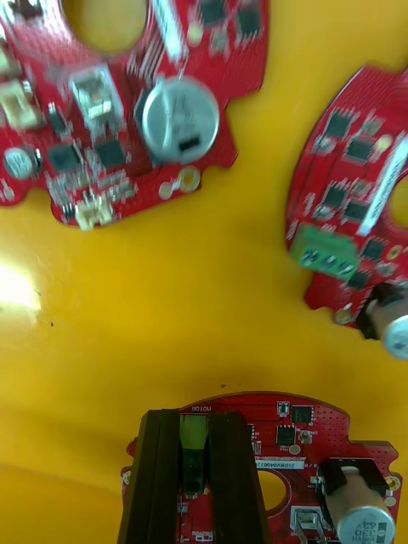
So how far away from us is the surface at <110, 509> in this picture? Answer in inches. Roughly is fine. Answer in JSON.
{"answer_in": 6}
Is the surface at <212, 309> at less than 7 in from the camera? Answer in JSON.
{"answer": true}
what depth is the surface at <175, 283> at
Answer in inches. Roughly is fine. Answer in JSON.
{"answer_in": 4}
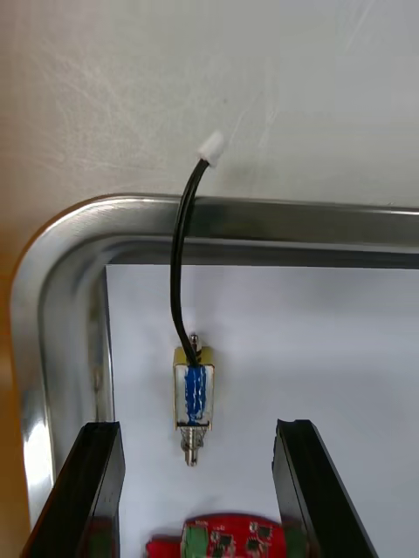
So how far away from us is the surface at <110, 317> in this picture? Answer in inches. Roughly is fine. Answer in JSON.
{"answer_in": 5}
Is the surface at <209, 135> at less than 2.9 in from the camera? Answer in JSON.
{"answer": false}
what depth is the surface at <182, 427> at
Answer in inches. Roughly is fine. Answer in JSON.
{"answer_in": 5}
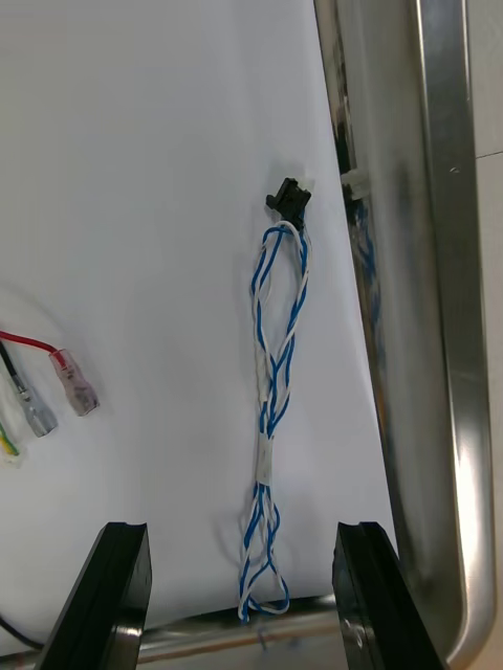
So how far away from us is the surface at <65, 447> in this picture? Answer in inches. Roughly is fine. Answer in JSON.
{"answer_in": 6}
Is the surface at <198, 610> at less than 5 in from the camera? Answer in JSON.
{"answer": false}
what depth is the surface at <172, 352> at
Answer in inches. Roughly is fine. Answer in JSON.
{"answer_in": 5}
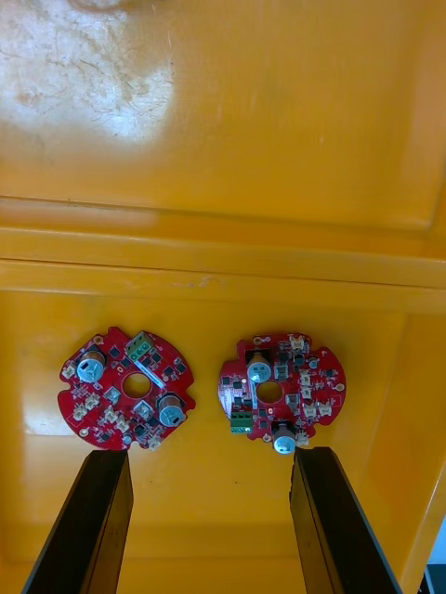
So how far away from us is the surface at <73, 230> in this picture? Answer in inches. Roughly is fine. Answer in JSON.
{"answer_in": 7}
Is the surface at <221, 111> at less than 12 in from the camera? Answer in JSON.
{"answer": true}
what depth is the surface at <325, 325> at
Answer in inches. Roughly is fine. Answer in JSON.
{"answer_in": 10}
